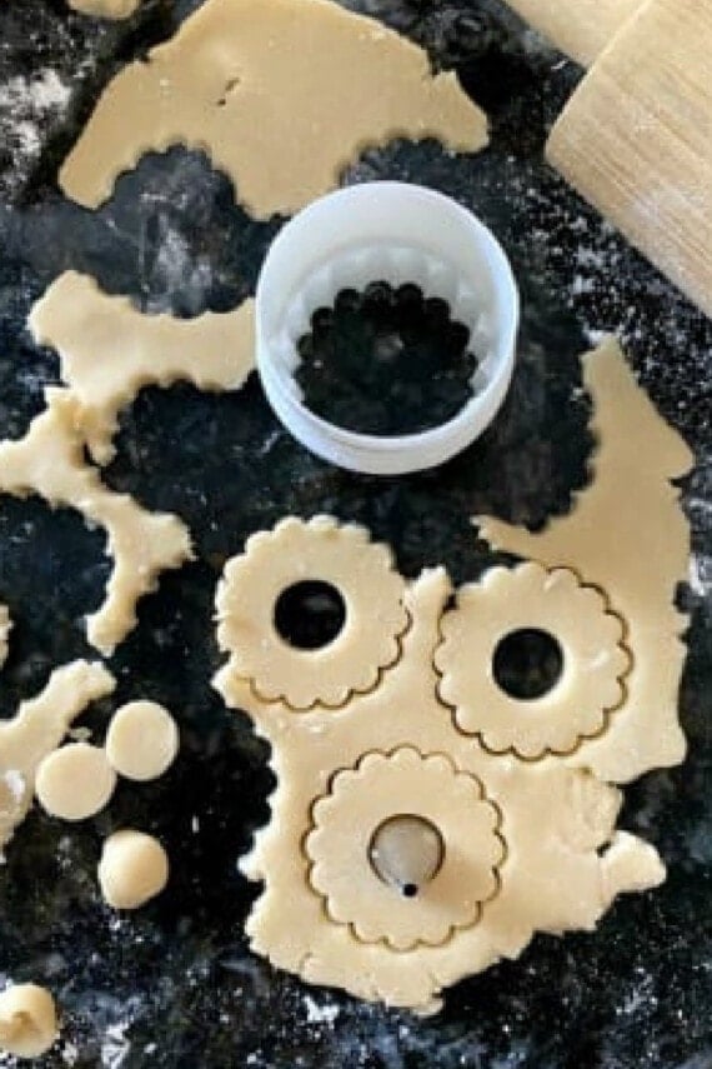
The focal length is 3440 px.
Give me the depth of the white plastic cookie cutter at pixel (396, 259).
904 mm
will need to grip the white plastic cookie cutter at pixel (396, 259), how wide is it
68 mm
